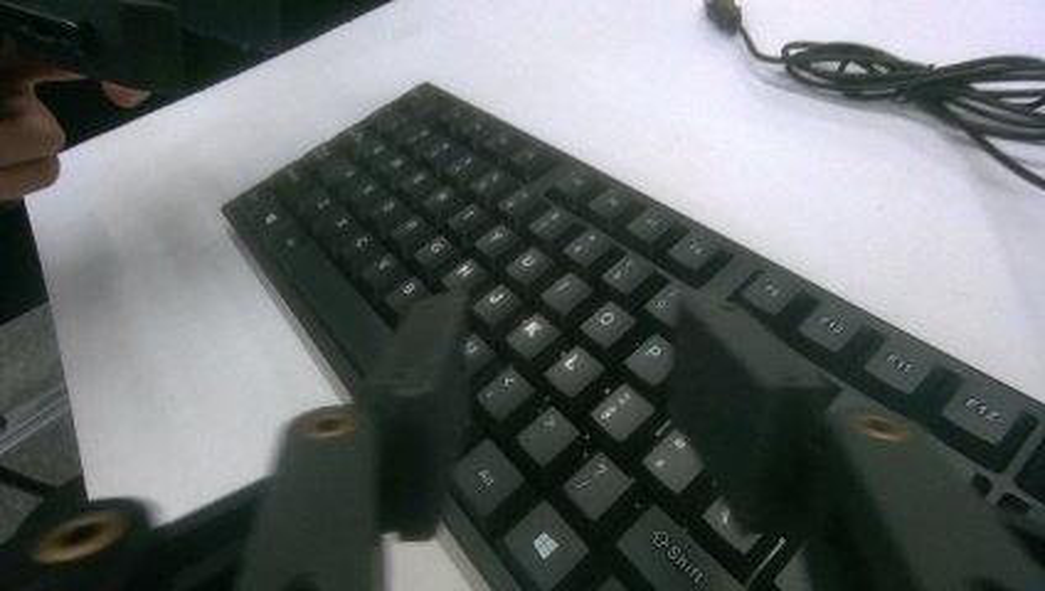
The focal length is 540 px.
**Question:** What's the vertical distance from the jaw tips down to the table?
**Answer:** 0.067 metres

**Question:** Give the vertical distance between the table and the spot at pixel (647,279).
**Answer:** 0.023 metres

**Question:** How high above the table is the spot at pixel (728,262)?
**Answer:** 0.020 metres

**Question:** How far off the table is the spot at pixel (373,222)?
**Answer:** 0.020 metres

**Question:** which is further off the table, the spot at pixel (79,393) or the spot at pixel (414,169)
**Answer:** The spot at pixel (414,169)

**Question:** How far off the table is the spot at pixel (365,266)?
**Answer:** 0.018 metres

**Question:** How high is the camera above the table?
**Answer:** 0.157 metres

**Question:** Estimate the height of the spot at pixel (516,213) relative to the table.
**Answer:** 0.023 metres

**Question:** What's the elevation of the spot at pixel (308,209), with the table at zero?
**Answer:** 0.019 metres

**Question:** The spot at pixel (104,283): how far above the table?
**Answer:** 0.000 metres

